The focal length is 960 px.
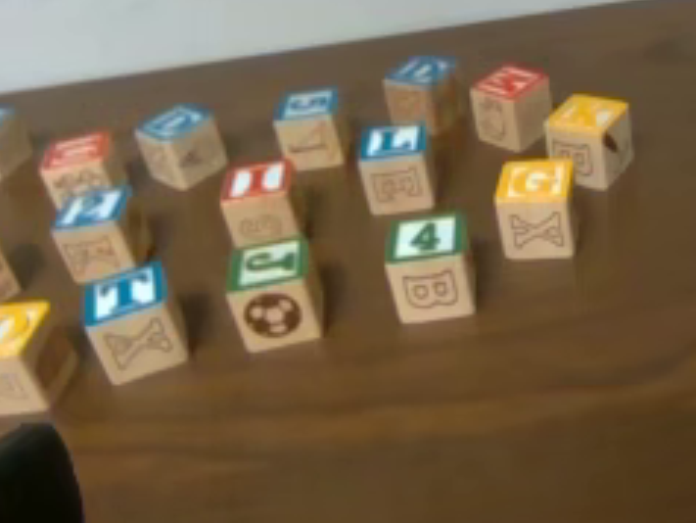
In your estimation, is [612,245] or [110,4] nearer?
[612,245]

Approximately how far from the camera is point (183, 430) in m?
0.368

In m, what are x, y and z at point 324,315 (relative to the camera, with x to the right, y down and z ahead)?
(-0.007, 0.021, 0.394)

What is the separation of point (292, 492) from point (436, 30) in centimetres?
36.3

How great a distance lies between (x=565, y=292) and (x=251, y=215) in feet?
0.472

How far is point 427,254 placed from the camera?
0.365 m

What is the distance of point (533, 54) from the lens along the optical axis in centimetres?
55.3

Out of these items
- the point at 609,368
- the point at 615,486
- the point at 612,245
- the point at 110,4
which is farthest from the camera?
the point at 110,4

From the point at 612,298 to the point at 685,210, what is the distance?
0.065 m

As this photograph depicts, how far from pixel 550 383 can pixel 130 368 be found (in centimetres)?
16.2

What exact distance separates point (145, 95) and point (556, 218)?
0.331 meters

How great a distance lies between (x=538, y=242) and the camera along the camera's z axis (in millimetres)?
390

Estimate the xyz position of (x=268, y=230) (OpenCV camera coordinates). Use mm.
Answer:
(-33, -14, 435)

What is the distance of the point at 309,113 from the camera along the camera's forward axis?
0.481 meters

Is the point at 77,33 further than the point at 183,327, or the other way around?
the point at 77,33

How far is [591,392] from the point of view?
329 millimetres

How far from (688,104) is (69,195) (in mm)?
313

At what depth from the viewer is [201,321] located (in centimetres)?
41.7

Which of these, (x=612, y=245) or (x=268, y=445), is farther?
(x=612, y=245)

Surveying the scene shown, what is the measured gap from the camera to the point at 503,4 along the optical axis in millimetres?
597

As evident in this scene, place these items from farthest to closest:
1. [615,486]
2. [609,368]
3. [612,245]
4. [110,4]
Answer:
[110,4] → [612,245] → [609,368] → [615,486]

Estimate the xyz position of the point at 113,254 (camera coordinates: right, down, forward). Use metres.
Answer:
(-0.100, -0.005, 0.450)

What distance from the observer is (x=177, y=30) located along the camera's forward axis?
0.632 metres
